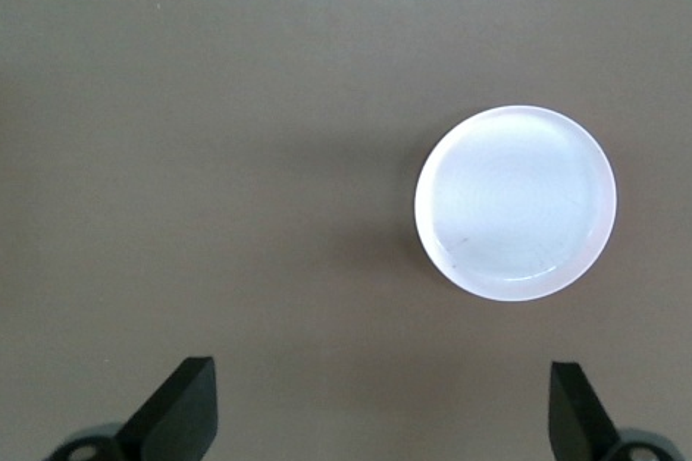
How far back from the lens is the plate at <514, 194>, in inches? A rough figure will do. Close to 21 inches.
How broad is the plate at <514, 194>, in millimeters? About 185 millimeters, judging by the image.
